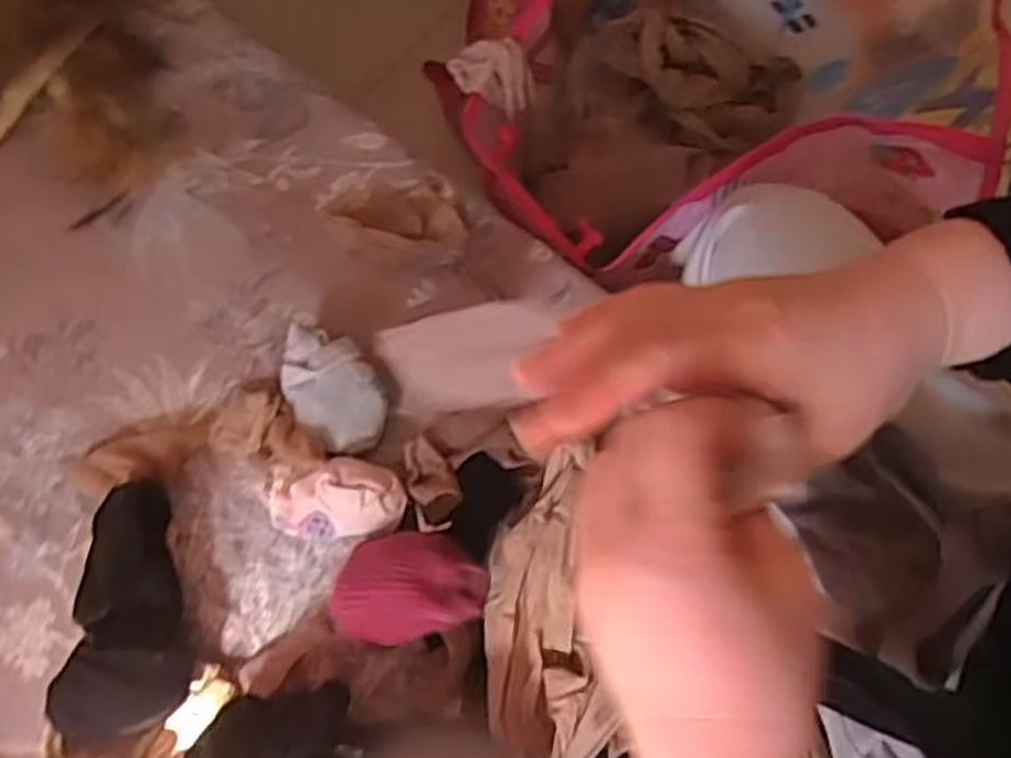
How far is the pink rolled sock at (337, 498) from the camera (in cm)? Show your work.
Edge pixels: (265, 501), (407, 495)
Real span ≈ 8.6 cm
Apparent span = √((407 - 265)² + (501 - 495)²) = 142 px
Focal length ≈ 880 px
Depth = focal length · real span / apparent span = 880 · 8.6 / 142 = 53.3 cm
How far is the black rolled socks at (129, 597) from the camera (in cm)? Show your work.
Edge pixels: (160, 482), (89, 746)
Real span ≈ 15.8 cm
Apparent span = √((160 - 89)² + (746 - 482)²) = 273 px
Depth = focal length · real span / apparent span = 880 · 15.8 / 273 = 50.9 cm
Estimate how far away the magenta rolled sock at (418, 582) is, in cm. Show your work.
Edge pixels: (332, 589), (488, 588)
Real span ≈ 8.5 cm
Apparent span = √((488 - 332)² + (589 - 588)²) = 156 px
Depth = focal length · real span / apparent span = 880 · 8.5 / 156 = 47.9 cm
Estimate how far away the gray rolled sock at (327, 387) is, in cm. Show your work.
Edge pixels: (296, 320), (367, 451)
Real span ≈ 9.5 cm
Apparent span = √((367 - 296)² + (451 - 320)²) = 149 px
Depth = focal length · real span / apparent span = 880 · 9.5 / 149 = 56.1 cm
